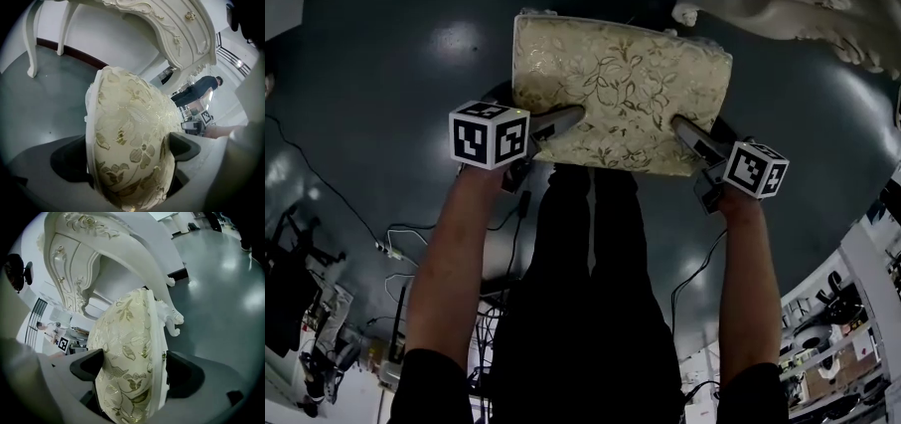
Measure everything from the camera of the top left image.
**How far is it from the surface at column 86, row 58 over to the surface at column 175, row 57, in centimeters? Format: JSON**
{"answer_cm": 80.5}

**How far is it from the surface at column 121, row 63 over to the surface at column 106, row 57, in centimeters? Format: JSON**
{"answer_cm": 16.5}

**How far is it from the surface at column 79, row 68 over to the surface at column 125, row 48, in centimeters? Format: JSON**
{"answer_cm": 47.9}

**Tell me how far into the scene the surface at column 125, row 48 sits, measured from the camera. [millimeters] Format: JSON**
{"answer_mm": 458}

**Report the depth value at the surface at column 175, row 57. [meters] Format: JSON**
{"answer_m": 0.175}

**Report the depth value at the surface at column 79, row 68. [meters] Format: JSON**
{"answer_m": 0.459}

